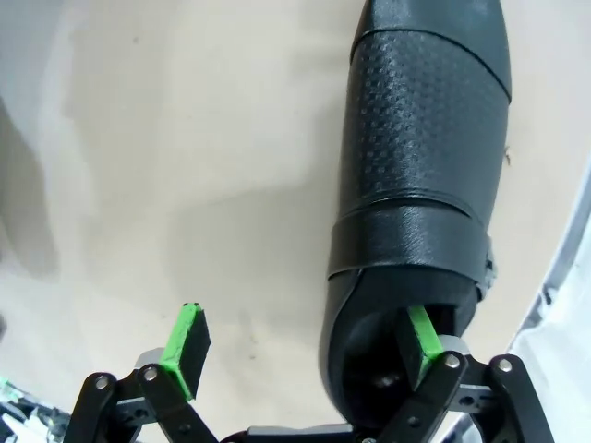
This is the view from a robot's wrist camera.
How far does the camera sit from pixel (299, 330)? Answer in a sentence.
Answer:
Pixel (299, 330) has a depth from the camera of 9.8 inches.
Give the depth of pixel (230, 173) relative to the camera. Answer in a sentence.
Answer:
The distance from the camera to pixel (230, 173) comes out to 7.8 inches.
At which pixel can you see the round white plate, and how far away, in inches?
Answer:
This photo doesn't show any round white plate.
